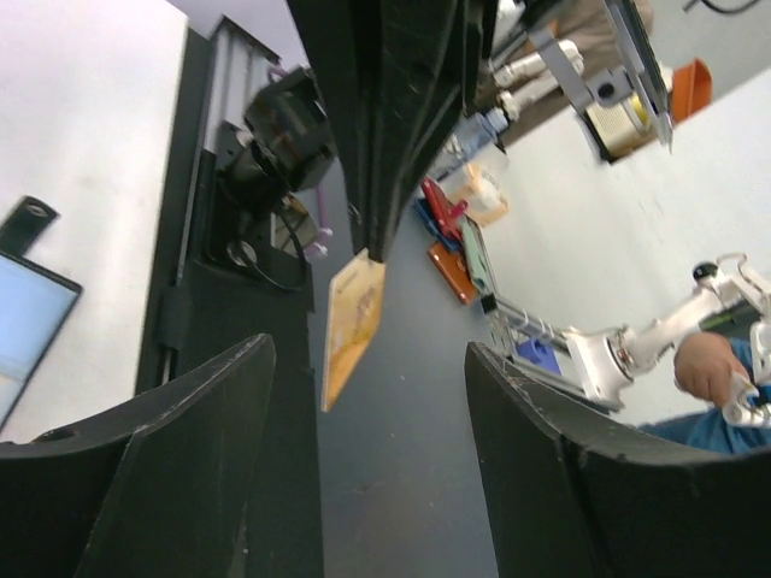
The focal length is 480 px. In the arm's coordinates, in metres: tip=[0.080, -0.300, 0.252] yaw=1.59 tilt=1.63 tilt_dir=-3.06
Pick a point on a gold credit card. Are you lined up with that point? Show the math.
Gold credit card: at (357, 288)
Going straight down, the gripper lands at: (93, 525)
Offset right in the image ≈ 0.001 m
Offset up in the image ≈ 0.034 m
Image right, in the arm's axes = (cos(yaw), sin(yaw)) = (cos(1.59), sin(1.59)) = (-0.019, 1.000)
Image up, in the arm's axes = (-sin(yaw), cos(yaw)) = (-1.000, -0.019)
Move = offset right × image right + offset up × image up = 0.001 × (-0.019, 1.000) + 0.034 × (-1.000, -0.019) = (-0.034, 0.000) m
Target = tip + move = (0.080, -0.300) + (-0.034, 0.000) = (0.046, -0.300) m
Distance to move = √((-0.034)² + 0.000²) = 0.034 m
Lined up (within 0.02 m)? 0.034 ≥ 0.02, so no
